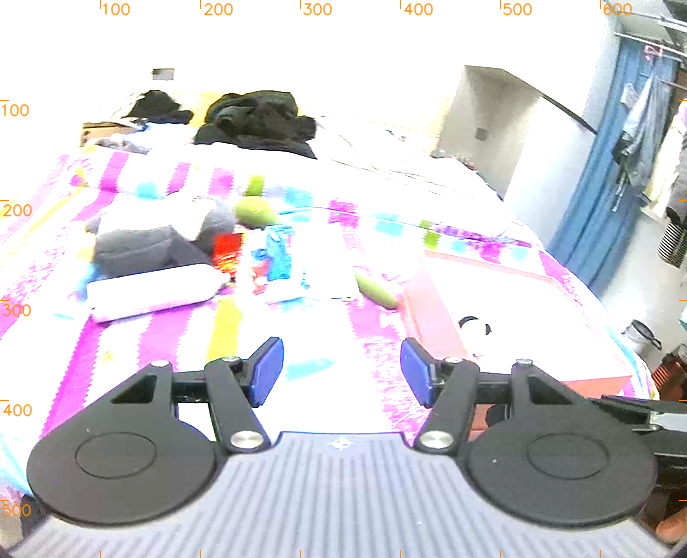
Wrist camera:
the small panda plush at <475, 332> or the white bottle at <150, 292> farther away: The small panda plush
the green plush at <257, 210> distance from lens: 70.1 centimeters
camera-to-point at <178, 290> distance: 43.7 centimeters
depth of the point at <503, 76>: 160.9 centimeters
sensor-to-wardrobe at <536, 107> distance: 162.9 centimeters
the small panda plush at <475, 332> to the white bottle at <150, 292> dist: 50.0 centimeters
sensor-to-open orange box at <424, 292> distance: 48.8 centimeters
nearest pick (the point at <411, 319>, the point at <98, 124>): The point at <411, 319>
